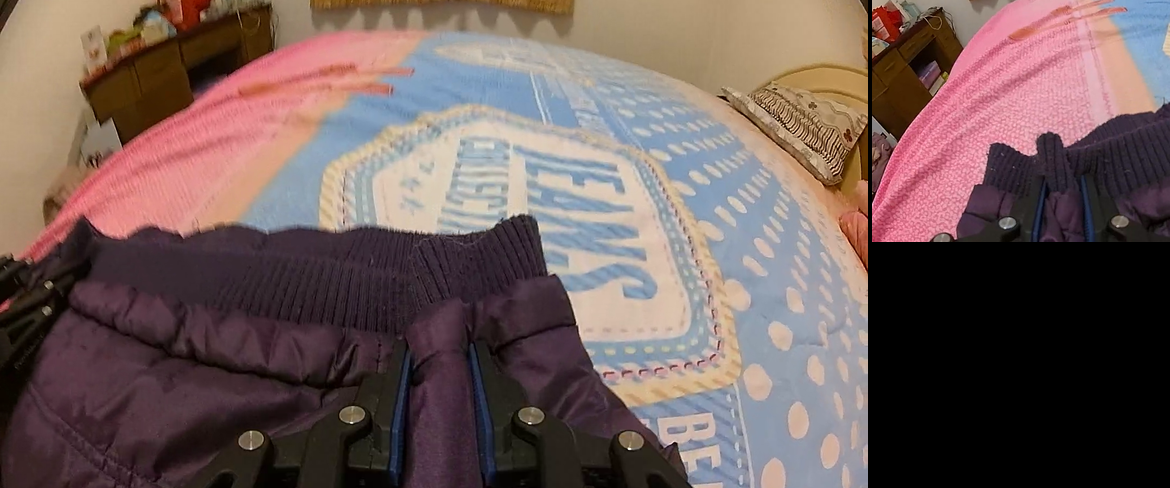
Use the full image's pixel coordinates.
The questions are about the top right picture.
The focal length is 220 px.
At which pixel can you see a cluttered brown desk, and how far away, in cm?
(897, 71), 120.5 cm

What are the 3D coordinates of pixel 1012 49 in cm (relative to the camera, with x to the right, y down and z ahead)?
(-2.1, -14.5, 42.5)

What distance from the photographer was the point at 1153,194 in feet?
0.311

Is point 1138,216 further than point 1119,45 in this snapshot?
No

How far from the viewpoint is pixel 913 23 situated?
5.172ft

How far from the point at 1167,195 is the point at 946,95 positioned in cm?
37.9

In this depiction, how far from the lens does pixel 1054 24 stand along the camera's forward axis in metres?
0.466

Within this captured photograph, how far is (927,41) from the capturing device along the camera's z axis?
1.565 metres

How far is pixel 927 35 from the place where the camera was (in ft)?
5.126

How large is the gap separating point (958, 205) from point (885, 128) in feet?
4.678

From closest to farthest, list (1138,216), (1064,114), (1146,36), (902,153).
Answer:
(1138,216) → (1064,114) → (1146,36) → (902,153)

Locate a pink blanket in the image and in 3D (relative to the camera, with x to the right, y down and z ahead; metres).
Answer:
(1006, 106), at (-0.020, -0.020, 0.289)

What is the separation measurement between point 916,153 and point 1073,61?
27.2cm

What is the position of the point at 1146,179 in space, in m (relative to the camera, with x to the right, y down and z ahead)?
(0.068, 0.032, 0.100)

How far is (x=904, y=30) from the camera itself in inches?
61.56

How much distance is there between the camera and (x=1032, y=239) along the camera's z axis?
0.071 meters

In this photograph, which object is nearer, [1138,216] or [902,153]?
[1138,216]

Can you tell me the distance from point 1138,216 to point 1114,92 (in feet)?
0.526

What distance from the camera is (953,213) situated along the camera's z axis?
0.660ft
